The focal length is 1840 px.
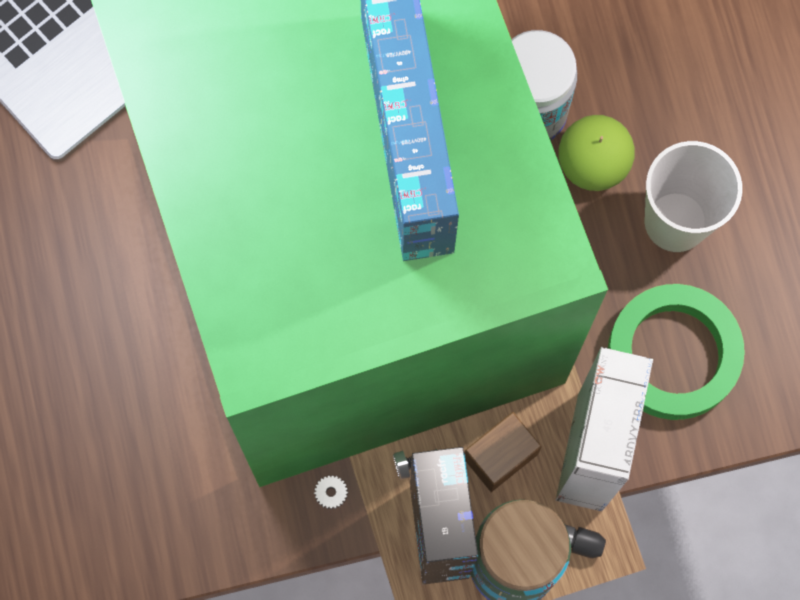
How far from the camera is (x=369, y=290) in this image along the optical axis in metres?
1.24

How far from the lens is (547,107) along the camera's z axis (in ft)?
4.92

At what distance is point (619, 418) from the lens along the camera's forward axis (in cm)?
135.6

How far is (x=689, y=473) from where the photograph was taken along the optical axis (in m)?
1.52

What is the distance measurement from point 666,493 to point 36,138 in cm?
102.8

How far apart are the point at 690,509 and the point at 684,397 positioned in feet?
2.62

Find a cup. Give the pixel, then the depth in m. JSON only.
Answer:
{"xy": [690, 195], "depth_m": 1.573}

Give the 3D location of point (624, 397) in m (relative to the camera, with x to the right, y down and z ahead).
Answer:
(0.166, 0.072, 1.359)

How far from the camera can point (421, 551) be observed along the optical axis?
4.637 ft

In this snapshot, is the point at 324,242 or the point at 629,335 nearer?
the point at 324,242

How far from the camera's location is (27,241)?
1568 mm

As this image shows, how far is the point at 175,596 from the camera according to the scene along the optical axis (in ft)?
4.91

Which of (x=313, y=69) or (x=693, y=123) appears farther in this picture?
(x=693, y=123)

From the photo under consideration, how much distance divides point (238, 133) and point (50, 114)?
0.38m

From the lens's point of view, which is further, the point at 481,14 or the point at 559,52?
the point at 559,52

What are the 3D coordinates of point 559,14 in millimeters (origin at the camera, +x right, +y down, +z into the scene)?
(140, -251, 1622)

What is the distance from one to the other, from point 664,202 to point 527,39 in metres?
0.19

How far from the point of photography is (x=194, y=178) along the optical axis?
125.5 centimetres
